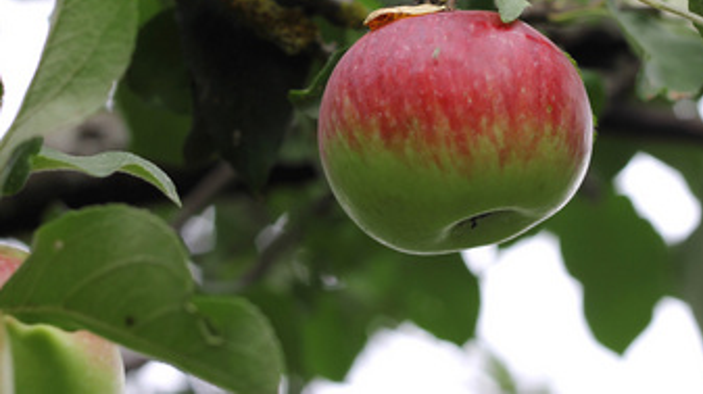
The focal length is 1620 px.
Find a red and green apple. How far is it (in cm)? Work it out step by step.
Location: (453, 130)
Endpoints: (320, 146), (591, 113)
Apparent span = √((591 - 320)² + (146 - 113)²) = 273 px
True span ≈ 7.3 cm
Depth = focal length × true span / apparent span = 1620 × 7.3 / 273 = 43.3 cm
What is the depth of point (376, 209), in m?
0.439
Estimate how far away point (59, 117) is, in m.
0.379
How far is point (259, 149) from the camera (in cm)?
53.7
